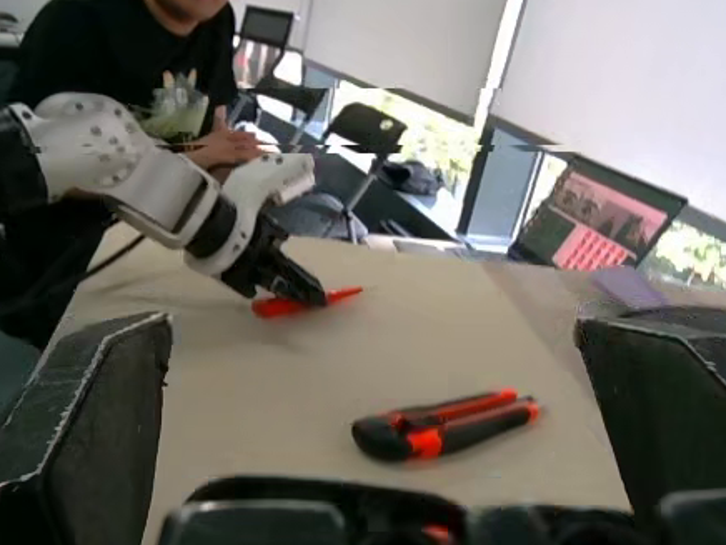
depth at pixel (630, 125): 119 cm
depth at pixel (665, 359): 8 cm
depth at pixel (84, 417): 6 cm
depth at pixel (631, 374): 9 cm
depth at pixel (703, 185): 103 cm
